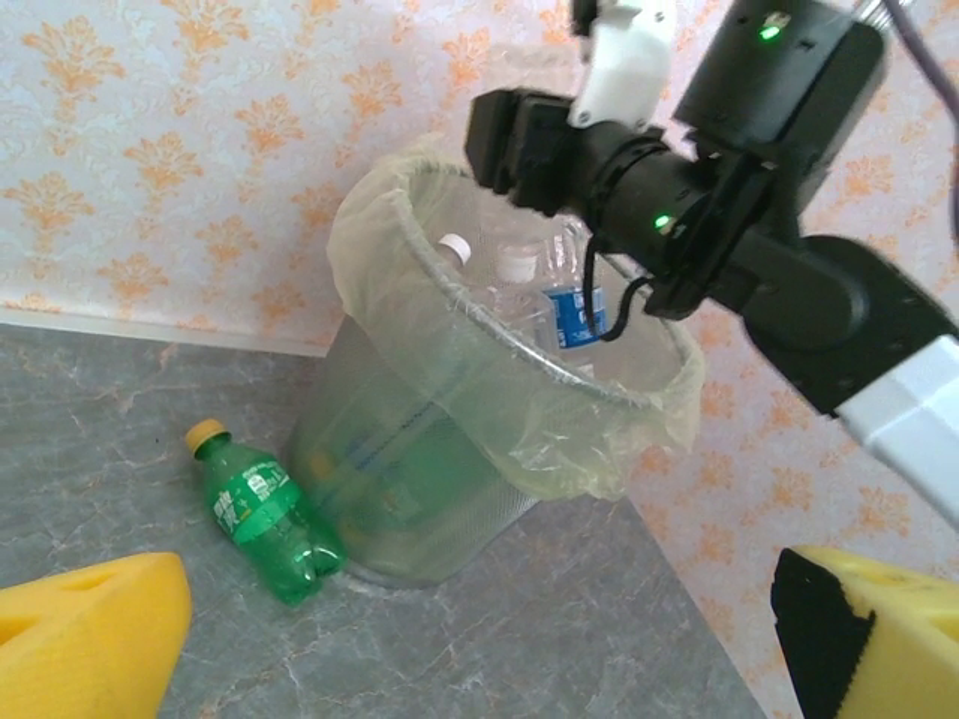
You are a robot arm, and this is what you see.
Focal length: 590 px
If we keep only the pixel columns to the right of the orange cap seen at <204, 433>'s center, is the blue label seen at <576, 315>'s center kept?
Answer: yes
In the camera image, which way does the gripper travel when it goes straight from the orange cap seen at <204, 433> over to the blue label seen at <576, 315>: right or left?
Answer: right
